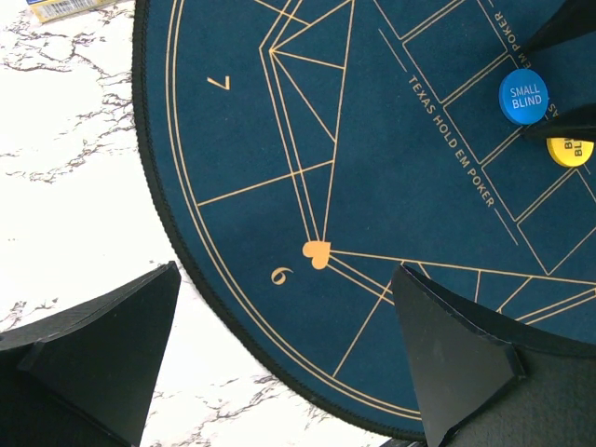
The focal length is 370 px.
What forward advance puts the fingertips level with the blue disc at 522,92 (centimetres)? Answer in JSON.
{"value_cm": 21.8}
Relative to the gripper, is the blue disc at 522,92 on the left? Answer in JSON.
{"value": false}
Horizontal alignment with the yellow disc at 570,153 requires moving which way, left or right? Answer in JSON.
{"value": "right"}
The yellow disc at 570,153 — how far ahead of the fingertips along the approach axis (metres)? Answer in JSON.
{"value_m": 0.188}
